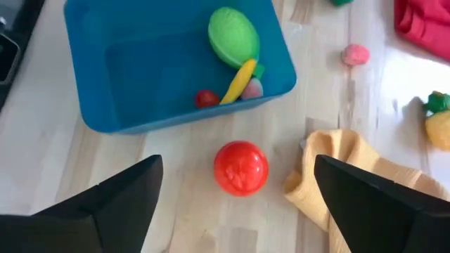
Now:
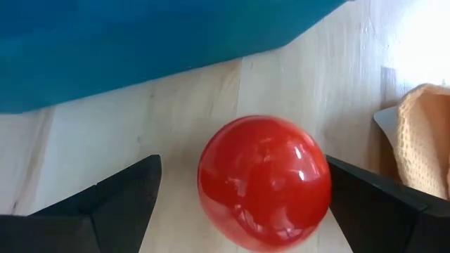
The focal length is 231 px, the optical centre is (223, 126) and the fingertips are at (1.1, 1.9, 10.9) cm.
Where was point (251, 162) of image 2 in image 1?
[236, 162]
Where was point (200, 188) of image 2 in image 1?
[215, 171]
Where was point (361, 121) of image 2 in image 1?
[294, 143]
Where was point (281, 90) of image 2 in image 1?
[254, 127]
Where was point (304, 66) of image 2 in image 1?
[266, 116]
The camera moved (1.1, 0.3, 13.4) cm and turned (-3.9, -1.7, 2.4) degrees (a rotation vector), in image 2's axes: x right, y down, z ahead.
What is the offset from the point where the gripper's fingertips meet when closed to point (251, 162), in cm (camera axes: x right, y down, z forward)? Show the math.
Match in image 1: (236, 162)
Lens distortion: small, but the parallax is too slight for a reliable depth
Depth by eye ≈ 8.1 cm
Right of the camera = (x - centre x) * depth / focal length = (251 - 223) * 8.1 / 231 = 1.0 cm
Down from the camera = (y - centre y) * depth / focal length = (162 - 126) * 8.1 / 231 = 1.3 cm
Offset = (right, down, depth) - fingertips = (1.0, 1.3, 8.1) - (1.1, 1.9, 10.9) = (-0.1, -0.6, -2.8) cm
Between the fingers? maybe
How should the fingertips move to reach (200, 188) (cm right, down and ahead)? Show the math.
Match in image 1: (215, 171)
Lens distortion: small
With the camera's turn undone = (215, 171) rotated by (3.9, 1.7, -2.4) degrees = (223, 155)
Disparity in y = 155 - 188 = -33 px
Pixels from centre = 155 - 126 = 29 px
Depth = (focal length * move down - pixels from centre * move ahead) / disparity = (231 * 0.3 - 29 * 13.4) / (-33) = (69.3 - 388.6) / (-33) = -319.3 / (-33) = 9.7 cm
Right of the camera = (x - centre x) * depth / focal length = (200 - 223) * 9.7 / 231 = -1.0 cm
Down from the camera = (y - centre y) * depth / focal length = (188 - 126) * 9.7 / 231 = 2.6 cm
Offset = (right, down, depth) - fingertips = (-1.0, 2.6, 9.7) - (1.1, 1.9, 10.9) = (-2.1, 0.7, -1.2) cm
Between the fingers? yes
